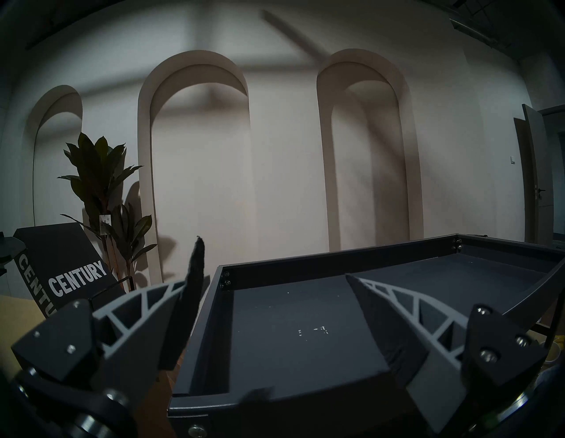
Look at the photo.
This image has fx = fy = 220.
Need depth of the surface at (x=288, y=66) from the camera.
1.47 m
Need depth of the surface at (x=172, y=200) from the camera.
1.61 m
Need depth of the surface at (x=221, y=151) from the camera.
1.63 m
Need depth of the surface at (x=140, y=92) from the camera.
1.38 m
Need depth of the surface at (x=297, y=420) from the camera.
0.12 m
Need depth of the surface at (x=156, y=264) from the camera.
1.56 m
